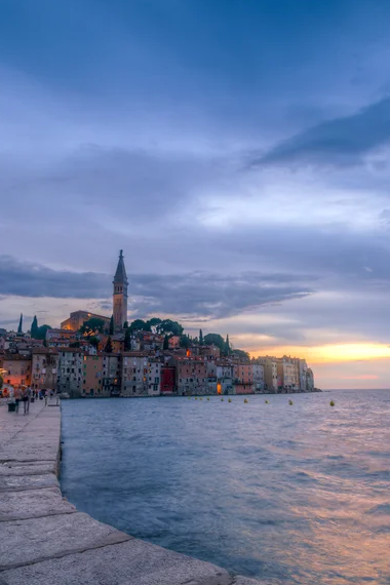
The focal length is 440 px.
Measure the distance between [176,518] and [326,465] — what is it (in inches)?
402

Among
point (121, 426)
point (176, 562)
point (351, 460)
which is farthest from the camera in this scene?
point (121, 426)

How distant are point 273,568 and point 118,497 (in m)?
5.41

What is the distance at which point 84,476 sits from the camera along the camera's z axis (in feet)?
45.4

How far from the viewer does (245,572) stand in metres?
6.67

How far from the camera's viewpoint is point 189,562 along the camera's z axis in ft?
10.7

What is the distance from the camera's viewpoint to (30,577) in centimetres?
300

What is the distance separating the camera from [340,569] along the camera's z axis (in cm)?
702

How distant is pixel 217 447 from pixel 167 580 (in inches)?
824

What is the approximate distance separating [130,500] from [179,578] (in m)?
8.67

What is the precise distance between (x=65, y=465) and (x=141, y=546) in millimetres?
13720

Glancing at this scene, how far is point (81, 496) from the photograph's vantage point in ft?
36.4

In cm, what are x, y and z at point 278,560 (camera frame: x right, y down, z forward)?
(135, 436, 719)

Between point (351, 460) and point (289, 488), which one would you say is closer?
point (289, 488)

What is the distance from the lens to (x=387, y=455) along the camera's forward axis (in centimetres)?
2132

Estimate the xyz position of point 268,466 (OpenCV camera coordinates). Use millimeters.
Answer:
(2779, 6616, 16754)

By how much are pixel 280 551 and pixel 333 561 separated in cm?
86

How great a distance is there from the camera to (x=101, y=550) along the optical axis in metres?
3.50

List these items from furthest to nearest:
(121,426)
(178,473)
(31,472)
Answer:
(121,426)
(178,473)
(31,472)

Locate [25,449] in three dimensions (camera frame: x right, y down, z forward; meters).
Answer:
(-3.88, 3.59, 10.07)

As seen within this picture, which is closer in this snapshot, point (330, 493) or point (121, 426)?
point (330, 493)

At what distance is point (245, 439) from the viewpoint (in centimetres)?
2690
